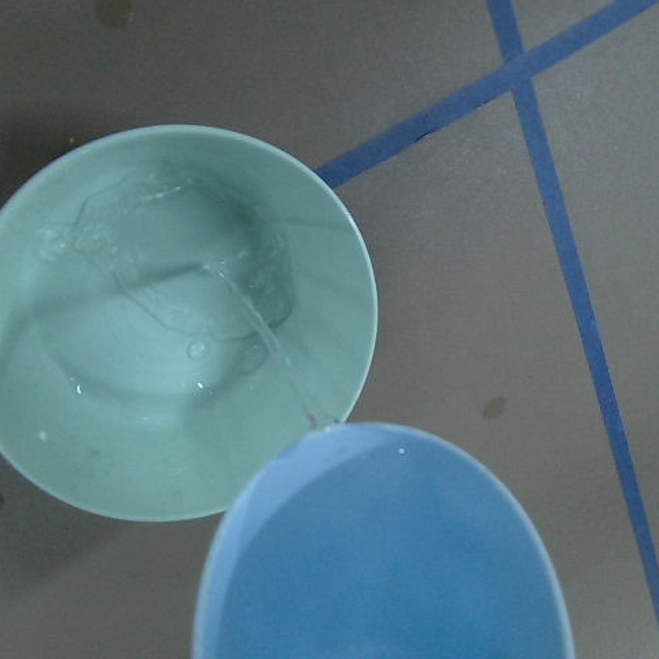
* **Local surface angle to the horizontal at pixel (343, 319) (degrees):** 66
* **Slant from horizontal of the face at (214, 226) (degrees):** 21
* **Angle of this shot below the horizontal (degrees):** 62
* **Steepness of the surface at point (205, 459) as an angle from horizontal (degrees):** 65
